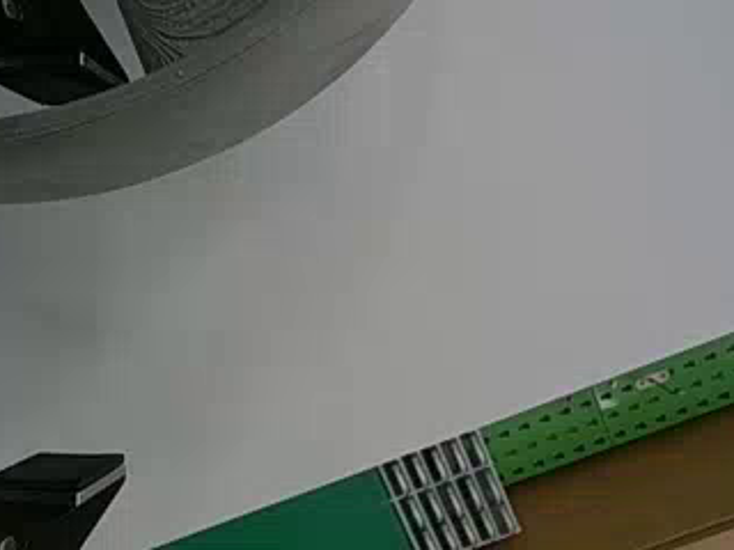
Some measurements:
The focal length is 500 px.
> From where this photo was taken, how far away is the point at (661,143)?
roughly 21.9 cm
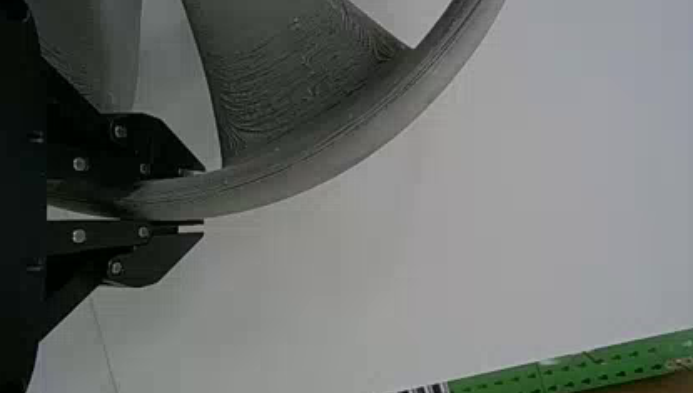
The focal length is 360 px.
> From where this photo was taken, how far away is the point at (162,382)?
roughly 27.0 cm
